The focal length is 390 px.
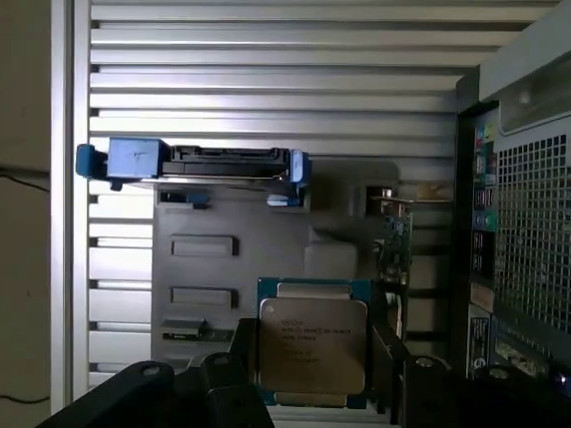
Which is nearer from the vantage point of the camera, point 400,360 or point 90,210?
point 400,360

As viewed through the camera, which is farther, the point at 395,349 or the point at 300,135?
the point at 300,135

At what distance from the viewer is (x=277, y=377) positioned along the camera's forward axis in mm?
138

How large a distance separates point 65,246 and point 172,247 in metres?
0.108

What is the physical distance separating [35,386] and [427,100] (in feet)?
4.811

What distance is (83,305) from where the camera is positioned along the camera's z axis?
36.3 cm

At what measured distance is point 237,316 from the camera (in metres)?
0.352

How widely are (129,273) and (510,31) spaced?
0.406m

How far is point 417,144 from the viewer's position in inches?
13.84

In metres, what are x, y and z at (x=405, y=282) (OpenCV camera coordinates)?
(0.083, 0.047, 0.270)

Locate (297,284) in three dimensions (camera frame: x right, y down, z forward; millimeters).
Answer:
(5, 26, 146)

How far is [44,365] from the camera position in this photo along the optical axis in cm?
125.1

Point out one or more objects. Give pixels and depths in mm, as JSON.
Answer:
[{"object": "cpu", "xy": [313, 344], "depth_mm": 138}]

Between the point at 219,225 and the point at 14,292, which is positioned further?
the point at 14,292

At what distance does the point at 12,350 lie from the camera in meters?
1.258

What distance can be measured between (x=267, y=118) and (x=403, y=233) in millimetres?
162

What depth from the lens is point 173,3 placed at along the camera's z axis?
35.5 cm

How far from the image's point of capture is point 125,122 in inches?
14.14
